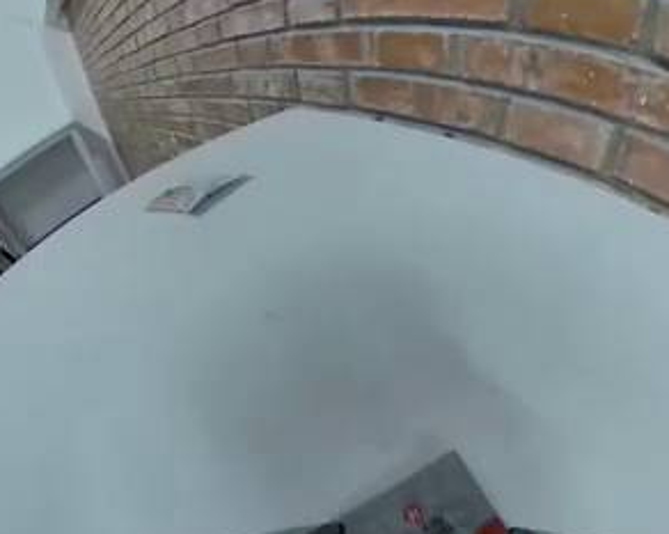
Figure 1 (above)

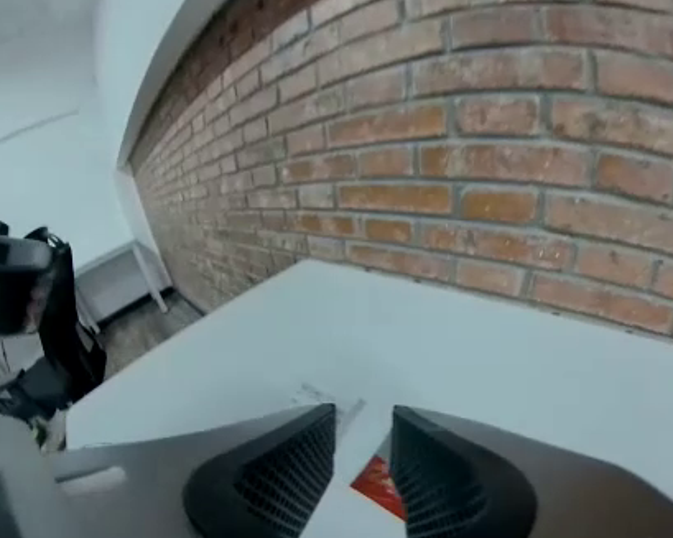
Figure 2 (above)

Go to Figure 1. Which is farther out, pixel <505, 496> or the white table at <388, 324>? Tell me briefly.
The white table at <388, 324>, it's more distant.
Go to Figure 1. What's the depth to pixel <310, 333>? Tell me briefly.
Depth: 7.7 inches.
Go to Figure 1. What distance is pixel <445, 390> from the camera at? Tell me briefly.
It's 5.8 inches away.
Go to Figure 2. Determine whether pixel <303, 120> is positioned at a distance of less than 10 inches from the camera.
No.
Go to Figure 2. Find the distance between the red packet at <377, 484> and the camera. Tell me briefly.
6.4 inches.
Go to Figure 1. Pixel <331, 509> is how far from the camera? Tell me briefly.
Around 4.6 inches.
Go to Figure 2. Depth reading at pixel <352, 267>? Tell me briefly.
The camera is 21.6 inches from pixel <352, 267>.
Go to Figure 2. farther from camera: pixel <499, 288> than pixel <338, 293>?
No.
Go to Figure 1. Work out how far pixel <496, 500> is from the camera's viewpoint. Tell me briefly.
Approximately 4.0 inches.
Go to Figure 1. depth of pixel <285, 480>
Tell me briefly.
It's about 5.2 inches away.
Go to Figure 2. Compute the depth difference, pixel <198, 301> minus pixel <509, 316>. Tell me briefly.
62.4 inches farther.
